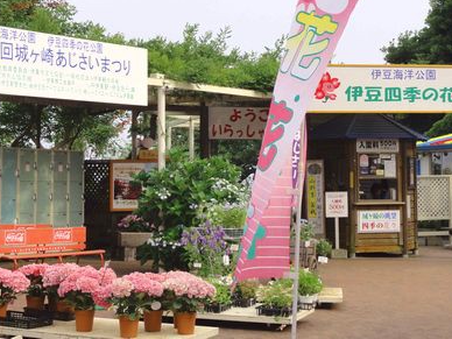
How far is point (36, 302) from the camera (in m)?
8.367
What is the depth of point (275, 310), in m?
9.039
